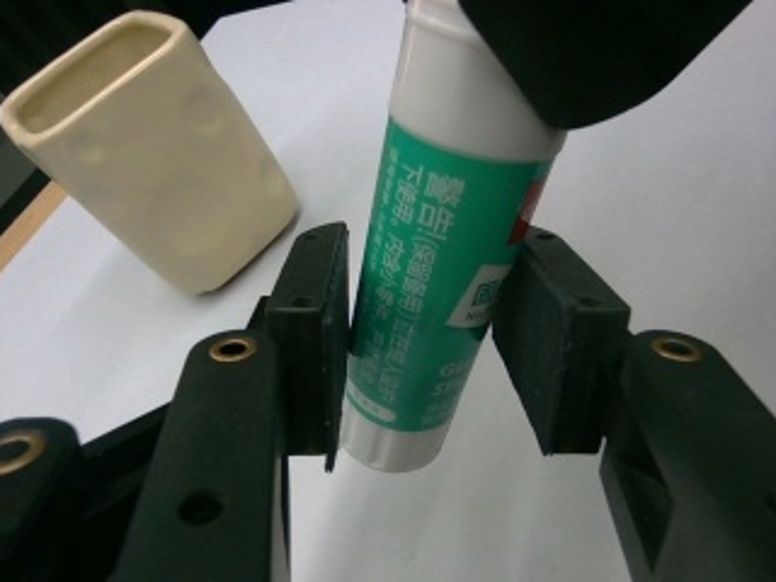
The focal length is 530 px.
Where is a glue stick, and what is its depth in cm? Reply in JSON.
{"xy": [469, 151], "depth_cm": 8.0}
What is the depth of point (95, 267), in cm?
33.8
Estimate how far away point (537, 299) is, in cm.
8.6
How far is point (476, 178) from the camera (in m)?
0.077
